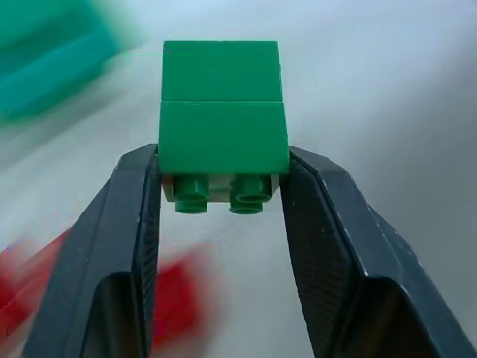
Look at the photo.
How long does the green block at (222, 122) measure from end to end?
42 millimeters
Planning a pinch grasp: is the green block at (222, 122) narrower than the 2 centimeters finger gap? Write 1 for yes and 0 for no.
0
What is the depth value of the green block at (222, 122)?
91 millimeters
